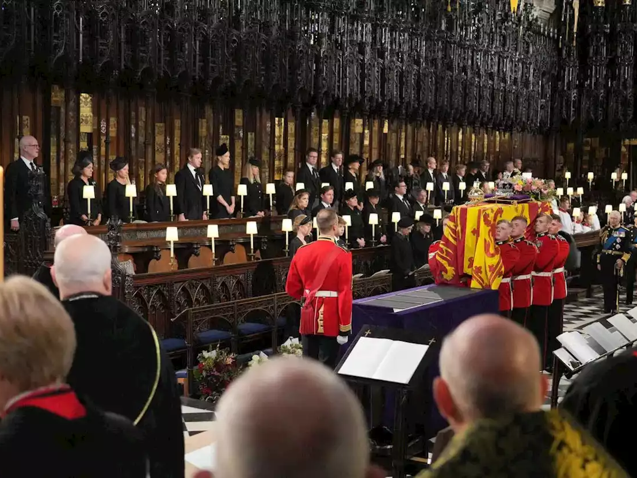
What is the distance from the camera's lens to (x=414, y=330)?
246 inches

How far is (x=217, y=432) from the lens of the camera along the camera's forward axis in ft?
4.94

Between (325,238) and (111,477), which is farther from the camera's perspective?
(325,238)

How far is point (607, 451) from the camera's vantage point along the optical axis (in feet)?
8.96

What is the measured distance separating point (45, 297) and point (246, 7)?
524 inches

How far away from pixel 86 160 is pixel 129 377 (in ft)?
28.7

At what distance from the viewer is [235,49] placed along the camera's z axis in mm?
14806

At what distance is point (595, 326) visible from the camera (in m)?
6.65

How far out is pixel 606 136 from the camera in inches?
1082

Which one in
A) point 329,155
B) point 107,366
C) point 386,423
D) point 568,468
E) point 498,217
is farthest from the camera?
point 329,155

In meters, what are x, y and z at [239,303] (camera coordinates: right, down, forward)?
(-0.81, 0.66, 9.55)

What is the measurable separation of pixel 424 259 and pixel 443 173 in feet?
17.5

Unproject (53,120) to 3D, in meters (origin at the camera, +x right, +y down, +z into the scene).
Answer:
(-3.80, -1.70, 13.40)

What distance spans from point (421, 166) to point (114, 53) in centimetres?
936

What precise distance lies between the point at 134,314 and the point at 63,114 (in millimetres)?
10871

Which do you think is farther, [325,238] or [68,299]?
[325,238]

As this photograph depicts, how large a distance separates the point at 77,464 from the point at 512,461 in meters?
1.00

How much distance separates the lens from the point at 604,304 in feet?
49.3

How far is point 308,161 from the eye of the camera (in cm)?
1526

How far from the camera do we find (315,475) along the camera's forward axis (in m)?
1.46

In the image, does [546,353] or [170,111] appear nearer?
[546,353]

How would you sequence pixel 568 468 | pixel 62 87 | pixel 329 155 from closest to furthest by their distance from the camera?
pixel 568 468, pixel 62 87, pixel 329 155

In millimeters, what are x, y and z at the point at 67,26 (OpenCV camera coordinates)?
(-3236, -2736, 12006)
